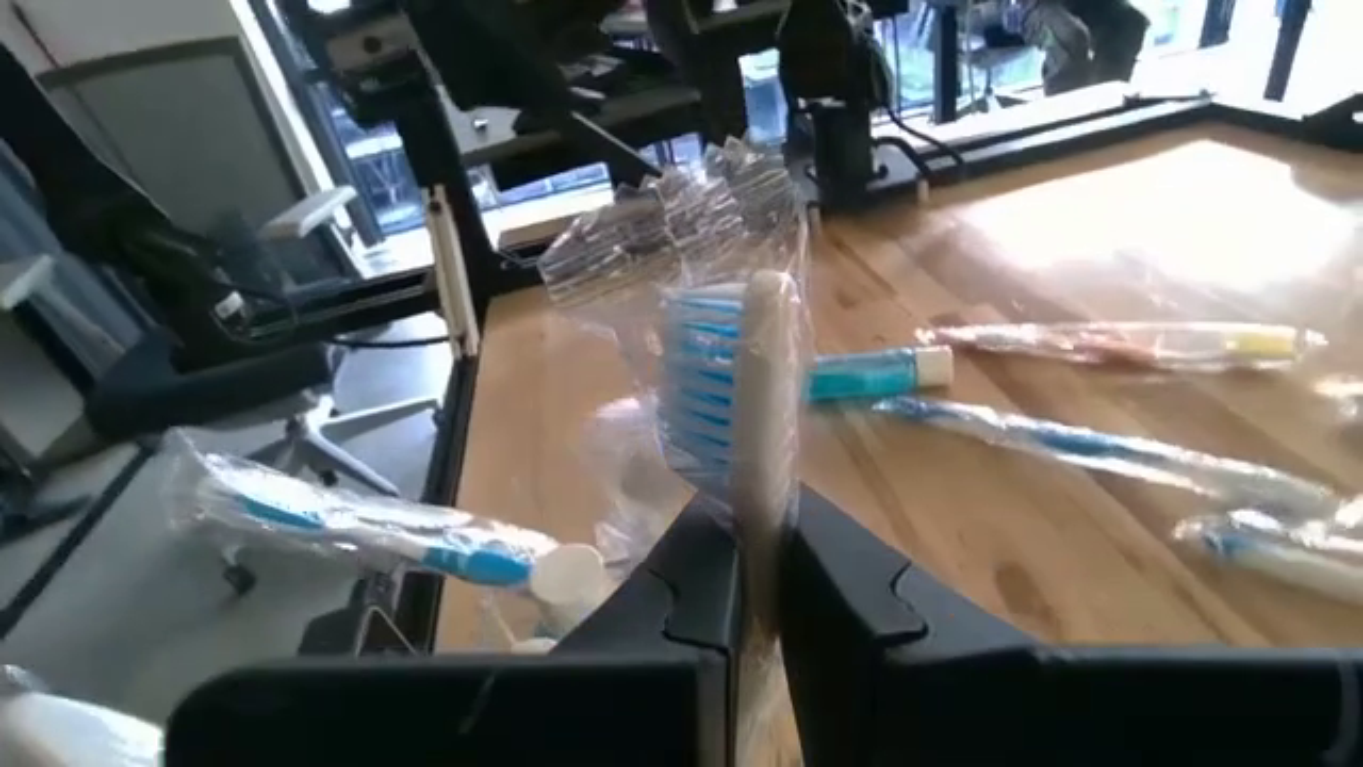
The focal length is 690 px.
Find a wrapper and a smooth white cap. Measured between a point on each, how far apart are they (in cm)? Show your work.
Wrapper: pixel (456, 535), depth: about 21.5 cm
Smooth white cap: pixel (569, 582), depth: about 19.6 cm
Offset across the image: about 4.0 cm
Depth offset = 21.5 - 19.6 = 1.9 cm
Straight-line distance = sqrt(offset across the image^2 + depth offset^2) = sqrt(4.0^2 + 1.9^2) = 4.4 cm
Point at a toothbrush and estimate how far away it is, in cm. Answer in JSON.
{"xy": [1232, 480], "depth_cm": 30.1}
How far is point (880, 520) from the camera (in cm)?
32.4
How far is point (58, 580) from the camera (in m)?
1.804
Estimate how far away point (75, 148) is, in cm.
51.6
